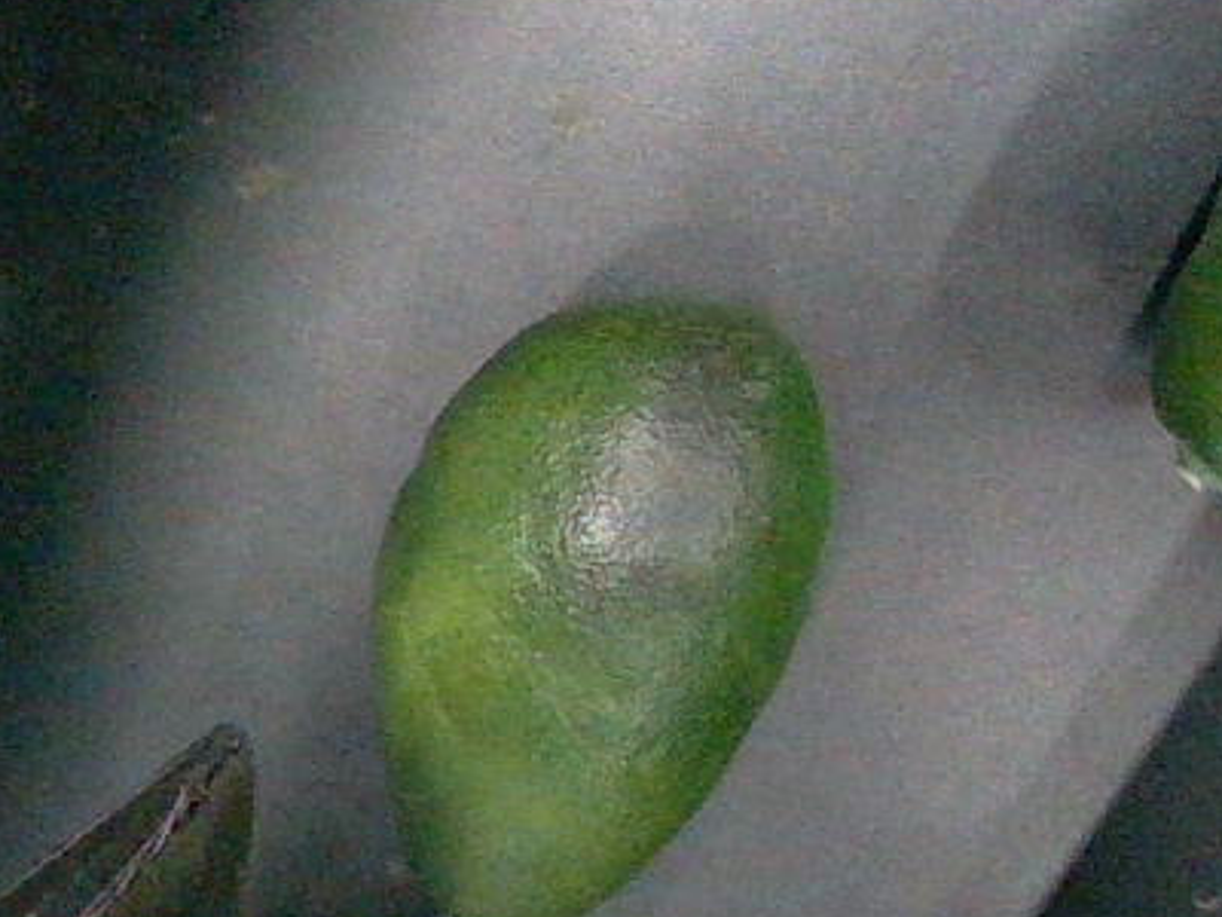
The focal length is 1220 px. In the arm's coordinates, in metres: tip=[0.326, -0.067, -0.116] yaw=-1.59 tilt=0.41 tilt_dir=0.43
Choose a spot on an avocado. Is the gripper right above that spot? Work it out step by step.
Avocado: pixel (603, 603)
Where the gripper would land: (791, 631)
Error right in the image: about -0.021 m
Error up in the image: about 0.005 m
Image right, in the arm's axes = (cos(yaw), sin(yaw)) = (cos(-1.59), sin(-1.59)) = (-0.019, -1.000)
Image up, in the arm's axes = (-sin(yaw), cos(yaw)) = (1.000, -0.019)
Move = error right * image right + error up * image up = -0.021 * (-0.019, -1.000) + 0.005 * (1.000, -0.019) = (0.005, 0.021) m
Target = tip + move = (0.326, -0.067) + (0.005, 0.021) = (0.331, -0.046) m
Length of the move = sqrt(0.005^2 + 0.021^2) = 0.022 m
Lined up (within 0.02 m)? 0.022 >= 0.02, so no
